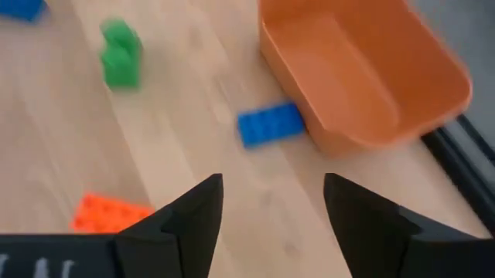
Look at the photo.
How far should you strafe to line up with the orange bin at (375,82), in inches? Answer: right: 5.6
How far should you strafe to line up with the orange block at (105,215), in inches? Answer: left: 5.0
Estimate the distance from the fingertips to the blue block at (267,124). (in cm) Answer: 14.4
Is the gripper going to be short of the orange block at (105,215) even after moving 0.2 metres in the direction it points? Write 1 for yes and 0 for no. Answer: 0
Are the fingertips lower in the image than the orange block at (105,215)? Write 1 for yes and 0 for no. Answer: 0
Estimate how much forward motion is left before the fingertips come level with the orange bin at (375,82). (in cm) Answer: 21.3
